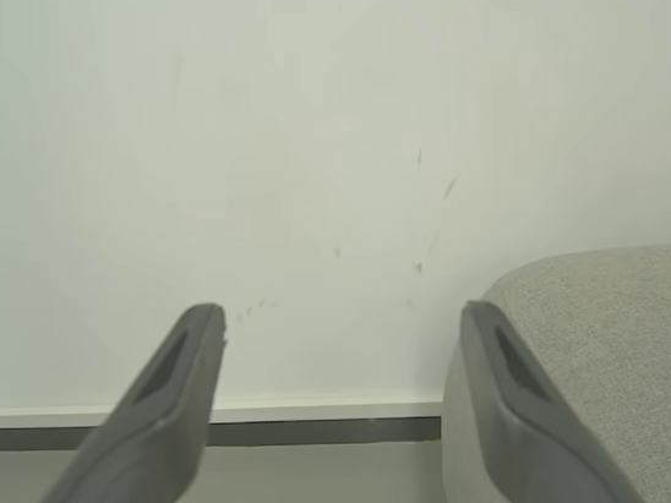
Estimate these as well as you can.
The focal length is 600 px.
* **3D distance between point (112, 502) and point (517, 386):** 5.7 centimetres
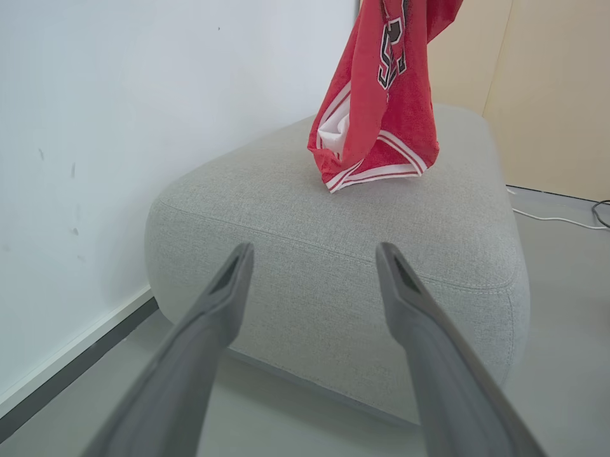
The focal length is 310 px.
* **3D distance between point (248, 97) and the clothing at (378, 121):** 51.5 centimetres
